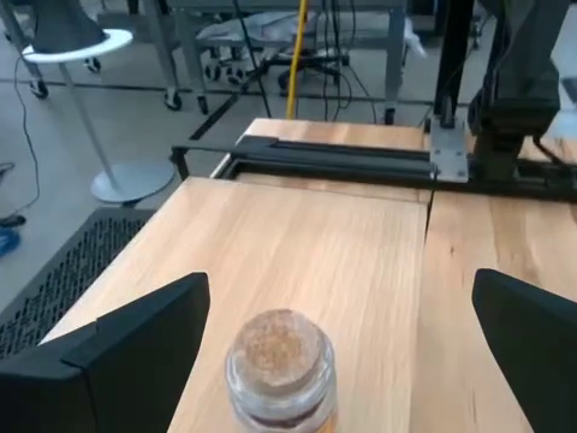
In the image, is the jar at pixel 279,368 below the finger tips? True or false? True.
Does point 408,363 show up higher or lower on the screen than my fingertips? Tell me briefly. Point 408,363 is lower in the shot.
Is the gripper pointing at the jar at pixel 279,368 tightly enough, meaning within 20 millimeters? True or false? False
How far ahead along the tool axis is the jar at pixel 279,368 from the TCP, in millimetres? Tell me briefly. It's 5 millimeters.
